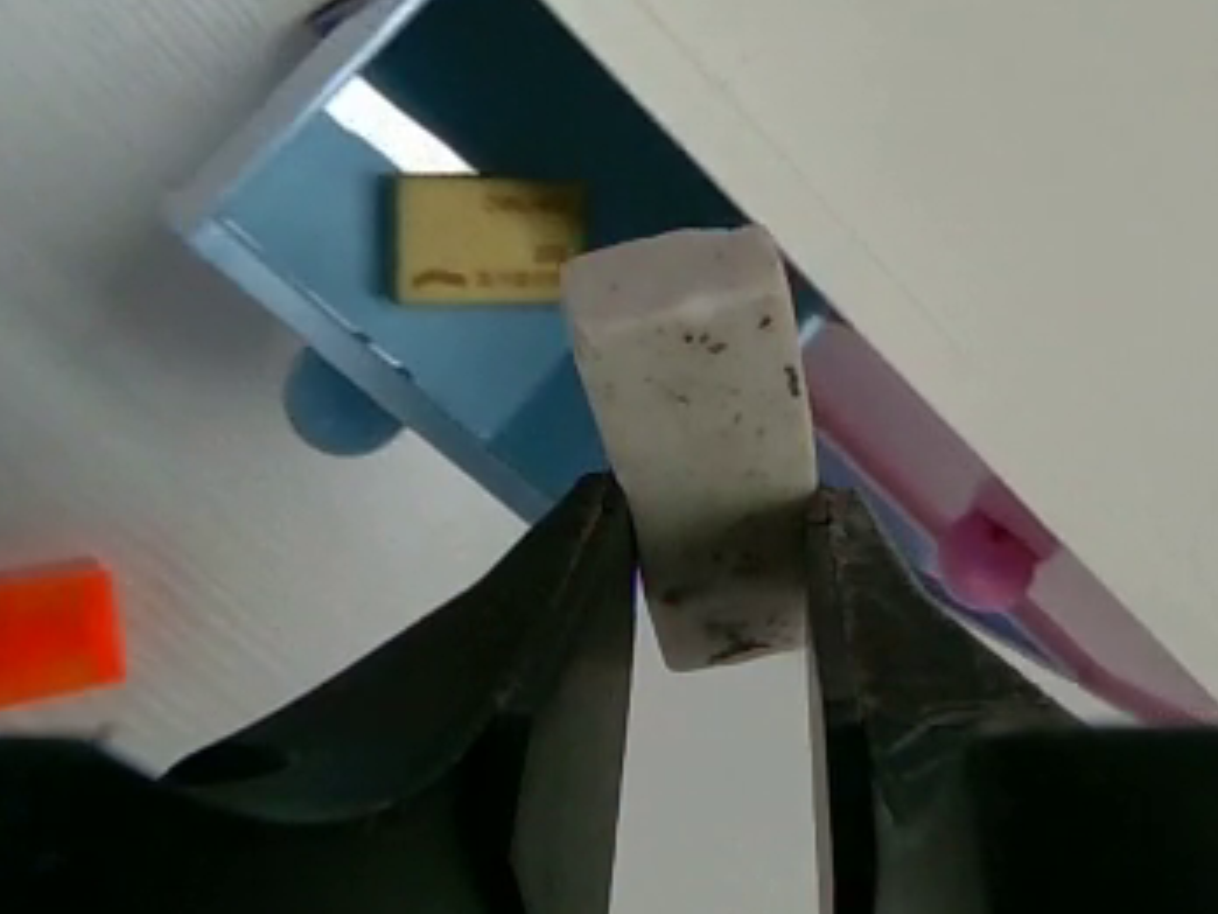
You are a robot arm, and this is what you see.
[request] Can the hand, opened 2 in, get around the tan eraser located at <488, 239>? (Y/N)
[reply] Y
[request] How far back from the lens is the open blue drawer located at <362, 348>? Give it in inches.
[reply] About 8.2 in
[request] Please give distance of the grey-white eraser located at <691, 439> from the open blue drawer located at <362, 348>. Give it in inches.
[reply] About 3.6 in
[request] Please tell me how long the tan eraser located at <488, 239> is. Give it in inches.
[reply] About 1.3 in
